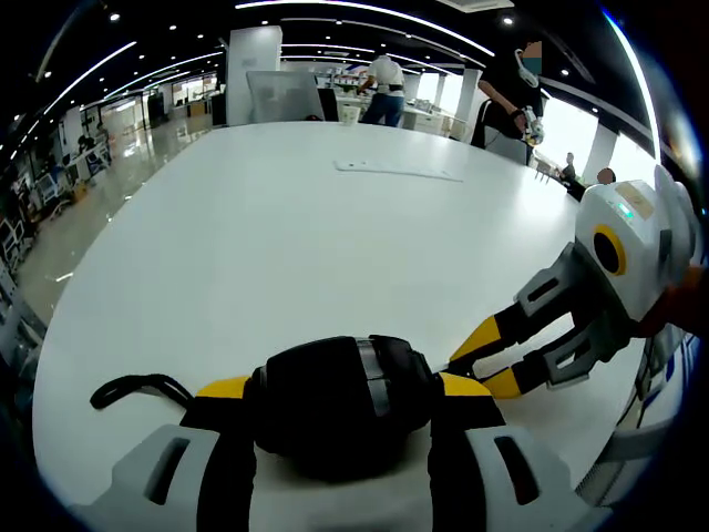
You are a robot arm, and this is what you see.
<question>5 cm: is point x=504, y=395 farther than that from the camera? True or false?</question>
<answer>true</answer>
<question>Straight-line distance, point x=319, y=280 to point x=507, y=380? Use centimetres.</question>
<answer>18.0 cm</answer>
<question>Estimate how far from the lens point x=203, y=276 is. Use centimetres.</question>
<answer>20.5 cm</answer>
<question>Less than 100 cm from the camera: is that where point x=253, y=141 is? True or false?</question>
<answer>true</answer>
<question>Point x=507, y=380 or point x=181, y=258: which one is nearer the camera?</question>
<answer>point x=507, y=380</answer>
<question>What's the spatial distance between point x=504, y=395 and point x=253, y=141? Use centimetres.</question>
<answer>75.1 cm</answer>
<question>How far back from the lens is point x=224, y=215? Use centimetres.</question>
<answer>28.3 cm</answer>
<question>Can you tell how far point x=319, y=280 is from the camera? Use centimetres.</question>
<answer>22.0 cm</answer>
